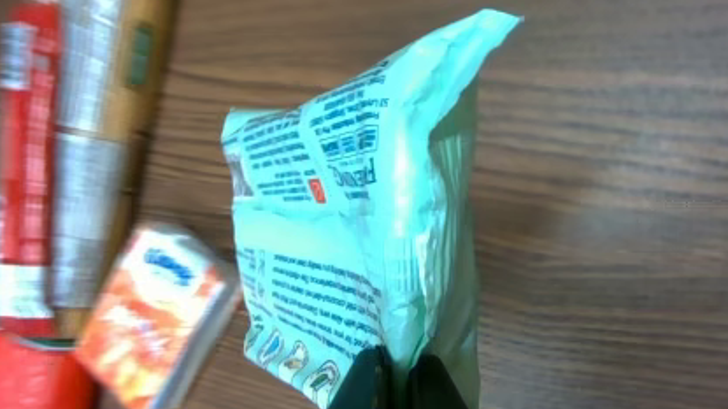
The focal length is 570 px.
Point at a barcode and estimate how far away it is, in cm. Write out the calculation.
Location: (16, 34)
Edges: (17, 23), (17, 88)
Size in pixels = 88 - 23 = 65 px
True size ≈ 3.2 cm
Depth = focal length · true size / size in pixels = 570 · 3.2 / 65 = 28.1 cm
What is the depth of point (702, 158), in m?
0.203
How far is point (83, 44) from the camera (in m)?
0.269
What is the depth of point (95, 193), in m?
0.270
